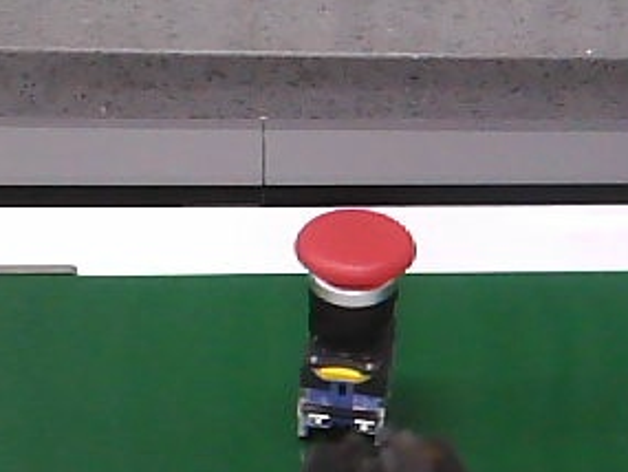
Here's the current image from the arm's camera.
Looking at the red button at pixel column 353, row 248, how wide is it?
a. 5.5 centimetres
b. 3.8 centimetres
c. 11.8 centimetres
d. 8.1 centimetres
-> b.
